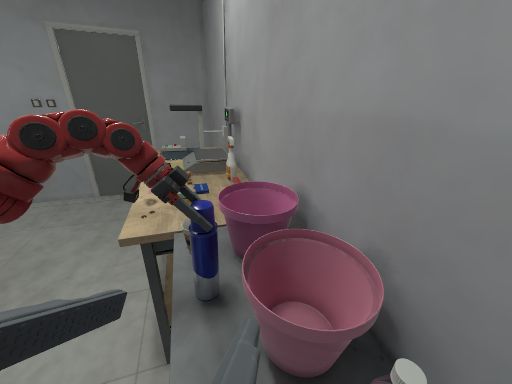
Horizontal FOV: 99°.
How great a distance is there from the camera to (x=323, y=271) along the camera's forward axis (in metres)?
0.548

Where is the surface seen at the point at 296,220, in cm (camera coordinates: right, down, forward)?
(15.5, 10.9, 84.3)

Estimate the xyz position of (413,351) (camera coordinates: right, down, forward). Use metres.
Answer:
(0.302, 0.306, 0.424)

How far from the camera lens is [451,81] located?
0.322m

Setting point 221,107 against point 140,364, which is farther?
point 221,107

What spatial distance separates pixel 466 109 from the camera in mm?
308

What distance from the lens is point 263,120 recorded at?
107.7cm

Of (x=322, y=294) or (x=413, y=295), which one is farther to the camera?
(x=322, y=294)

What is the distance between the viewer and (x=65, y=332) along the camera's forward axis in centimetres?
10.9

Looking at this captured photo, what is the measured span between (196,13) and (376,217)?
3.285m

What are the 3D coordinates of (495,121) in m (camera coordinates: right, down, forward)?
(0.305, -0.090, 0.281)

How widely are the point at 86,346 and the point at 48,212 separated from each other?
2201mm

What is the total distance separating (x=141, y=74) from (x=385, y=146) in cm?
316.9

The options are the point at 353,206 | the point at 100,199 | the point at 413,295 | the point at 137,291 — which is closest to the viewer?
the point at 413,295

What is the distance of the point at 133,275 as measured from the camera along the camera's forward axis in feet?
6.040

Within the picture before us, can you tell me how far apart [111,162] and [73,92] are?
2.950 feet

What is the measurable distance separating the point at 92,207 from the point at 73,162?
649 millimetres

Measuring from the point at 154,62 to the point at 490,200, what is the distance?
10.950 feet

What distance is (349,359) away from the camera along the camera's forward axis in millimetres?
469

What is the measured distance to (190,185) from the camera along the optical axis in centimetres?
132.0

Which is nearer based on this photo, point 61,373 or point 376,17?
point 376,17

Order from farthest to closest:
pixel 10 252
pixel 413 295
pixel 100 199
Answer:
pixel 100 199
pixel 10 252
pixel 413 295

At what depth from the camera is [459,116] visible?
31.7 cm
